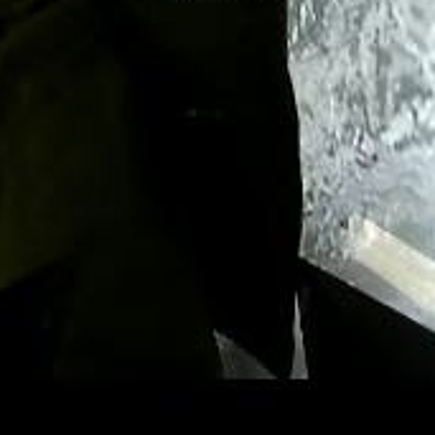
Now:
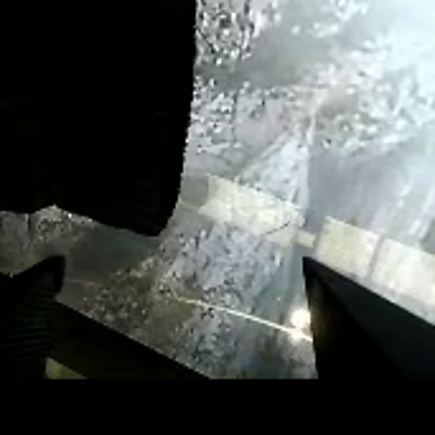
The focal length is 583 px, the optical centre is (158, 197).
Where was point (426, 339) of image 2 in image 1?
on the gripper
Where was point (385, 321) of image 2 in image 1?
on the gripper
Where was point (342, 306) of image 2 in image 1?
on the gripper
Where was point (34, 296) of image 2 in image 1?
on the gripper
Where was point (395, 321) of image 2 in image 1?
on the gripper
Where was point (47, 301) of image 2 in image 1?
on the gripper
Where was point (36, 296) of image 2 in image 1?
on the gripper
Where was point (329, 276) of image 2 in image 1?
on the gripper
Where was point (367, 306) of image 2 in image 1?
on the gripper
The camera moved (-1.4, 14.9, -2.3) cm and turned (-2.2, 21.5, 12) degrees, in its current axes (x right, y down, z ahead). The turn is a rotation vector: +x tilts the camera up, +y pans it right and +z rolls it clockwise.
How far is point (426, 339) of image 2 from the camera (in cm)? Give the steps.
Same point in image 1: it moves with the camera, so can't triangulate
Estimated depth: about 11.4 cm
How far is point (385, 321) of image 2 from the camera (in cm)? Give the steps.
Same point in image 1: it moves with the camera, so can't triangulate
Estimated depth: about 12.3 cm
